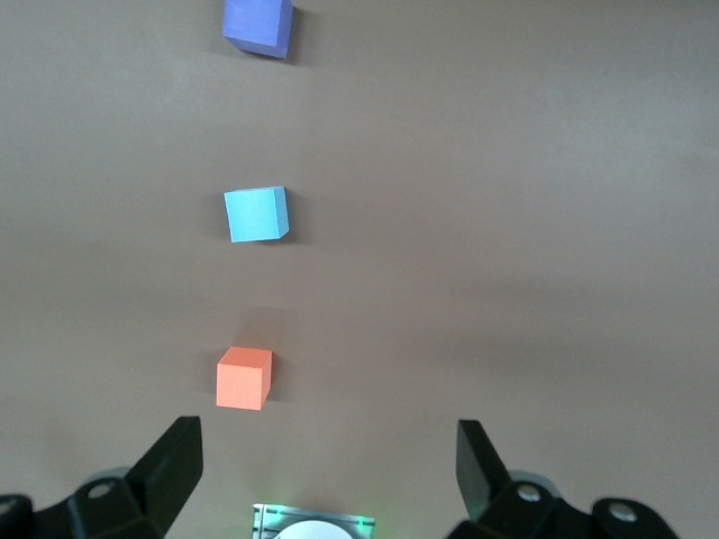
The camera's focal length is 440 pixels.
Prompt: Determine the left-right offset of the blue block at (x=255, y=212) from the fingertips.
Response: left 11.3 cm

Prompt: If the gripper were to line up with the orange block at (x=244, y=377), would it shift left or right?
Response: left

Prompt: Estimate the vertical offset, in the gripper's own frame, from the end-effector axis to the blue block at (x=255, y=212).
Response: up 8.8 cm

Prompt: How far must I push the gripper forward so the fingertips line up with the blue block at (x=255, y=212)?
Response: 36.6 cm

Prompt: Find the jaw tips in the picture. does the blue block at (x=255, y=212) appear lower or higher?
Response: higher

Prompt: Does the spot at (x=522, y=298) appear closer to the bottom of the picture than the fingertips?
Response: no

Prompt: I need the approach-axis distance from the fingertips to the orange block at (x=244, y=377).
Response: 40.3 cm

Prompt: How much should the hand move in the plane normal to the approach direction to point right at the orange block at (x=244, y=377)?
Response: left 14.2 cm, then down 12.9 cm

